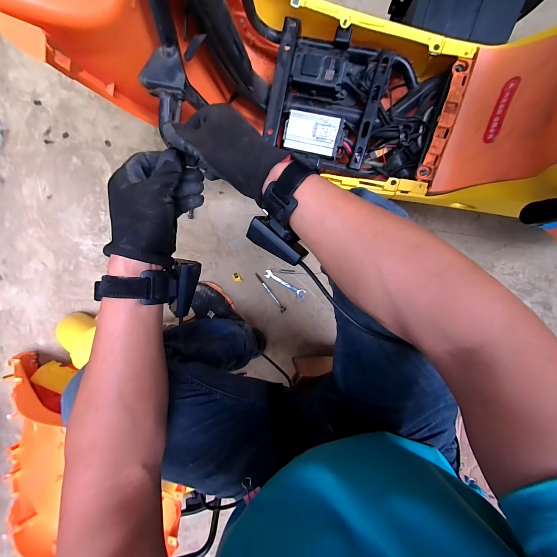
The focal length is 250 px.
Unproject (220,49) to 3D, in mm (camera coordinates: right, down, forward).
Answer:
(-78, -306, 334)

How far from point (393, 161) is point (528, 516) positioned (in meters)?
0.520

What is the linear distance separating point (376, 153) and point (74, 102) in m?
0.834

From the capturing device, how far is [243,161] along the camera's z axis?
0.231 m

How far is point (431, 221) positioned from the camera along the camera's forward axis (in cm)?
70.3

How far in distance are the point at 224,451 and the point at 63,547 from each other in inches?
6.94

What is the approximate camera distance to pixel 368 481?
227 millimetres

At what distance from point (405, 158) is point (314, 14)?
30.1cm

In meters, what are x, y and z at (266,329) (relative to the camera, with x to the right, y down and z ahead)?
(-0.035, 0.154, 0.756)

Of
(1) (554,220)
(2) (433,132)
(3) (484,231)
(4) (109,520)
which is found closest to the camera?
(4) (109,520)

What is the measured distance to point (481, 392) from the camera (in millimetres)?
165

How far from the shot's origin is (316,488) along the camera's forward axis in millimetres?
254

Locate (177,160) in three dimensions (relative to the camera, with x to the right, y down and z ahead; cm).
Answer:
(-11.2, -13.1, 27.8)

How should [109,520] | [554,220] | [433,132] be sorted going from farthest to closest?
[433,132] → [554,220] → [109,520]

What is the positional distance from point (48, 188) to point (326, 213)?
0.903 meters

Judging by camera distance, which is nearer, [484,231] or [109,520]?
[109,520]

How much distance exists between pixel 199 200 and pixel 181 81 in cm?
12.7

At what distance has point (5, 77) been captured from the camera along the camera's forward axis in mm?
712

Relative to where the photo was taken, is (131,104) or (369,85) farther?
(369,85)

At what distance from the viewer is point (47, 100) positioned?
0.698 metres

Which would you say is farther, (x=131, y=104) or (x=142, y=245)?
(x=131, y=104)

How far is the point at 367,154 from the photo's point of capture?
1.608 ft

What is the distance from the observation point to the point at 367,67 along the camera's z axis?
0.464 m
